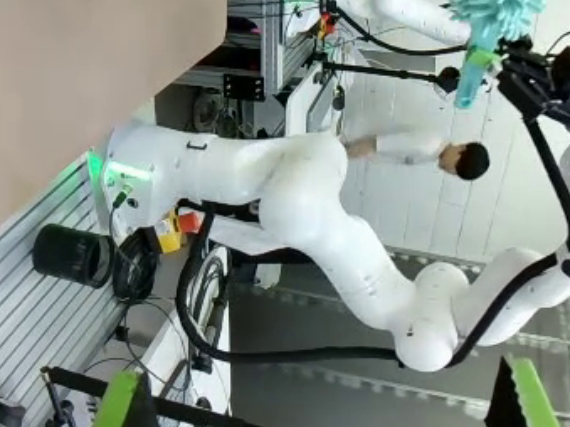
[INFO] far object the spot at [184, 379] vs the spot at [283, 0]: The spot at [283, 0]
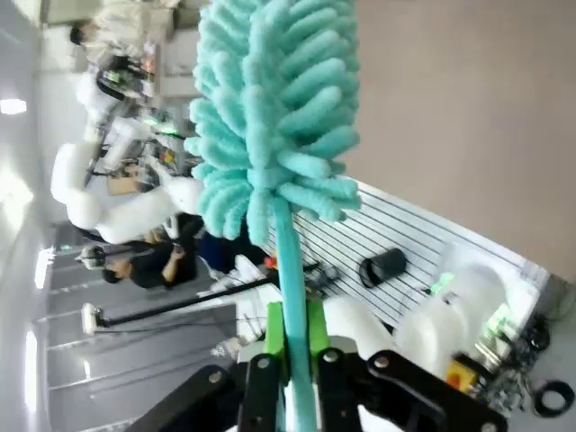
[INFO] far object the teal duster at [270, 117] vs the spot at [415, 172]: The spot at [415, 172]
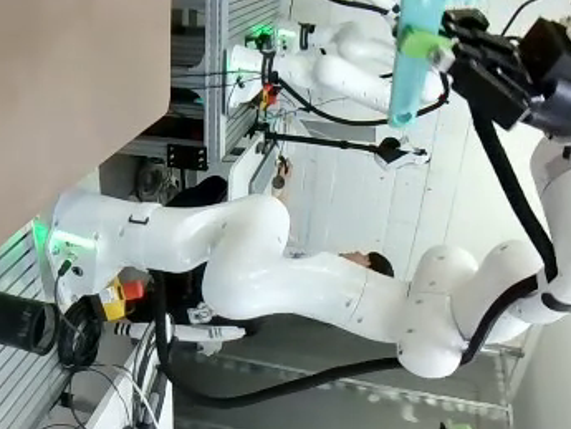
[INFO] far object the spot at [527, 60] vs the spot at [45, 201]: The spot at [45, 201]
